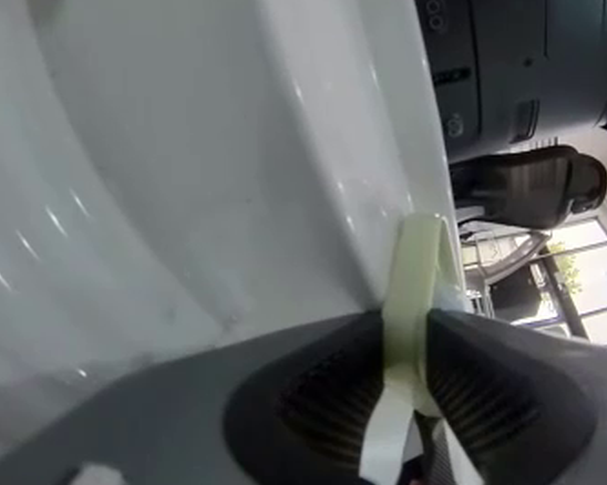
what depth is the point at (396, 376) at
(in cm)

10.8

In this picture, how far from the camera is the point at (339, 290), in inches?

4.6

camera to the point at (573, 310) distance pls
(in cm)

341.3

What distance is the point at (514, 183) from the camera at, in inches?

30.9

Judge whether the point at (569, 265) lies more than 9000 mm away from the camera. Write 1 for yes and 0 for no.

0

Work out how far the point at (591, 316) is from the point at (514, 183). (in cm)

511.7

